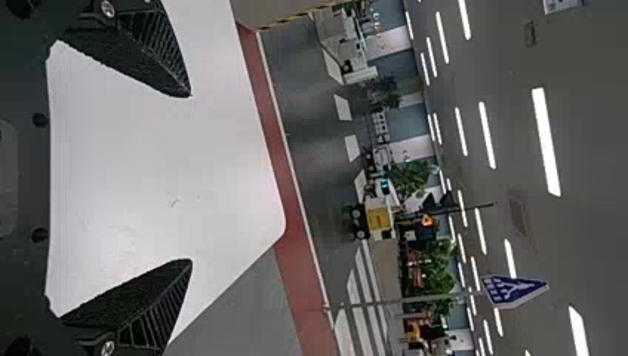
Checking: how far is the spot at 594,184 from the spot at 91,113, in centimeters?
Looks like 385.0 cm.
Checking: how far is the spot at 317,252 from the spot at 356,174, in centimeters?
Looks like 407.0 cm.
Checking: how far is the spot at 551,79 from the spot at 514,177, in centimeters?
Looks like 216.5 cm.
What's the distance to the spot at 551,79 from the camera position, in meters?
Maybe 3.304 m.
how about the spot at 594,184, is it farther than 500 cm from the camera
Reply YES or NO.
NO
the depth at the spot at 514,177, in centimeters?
It's roughly 508.2 cm from the lens.
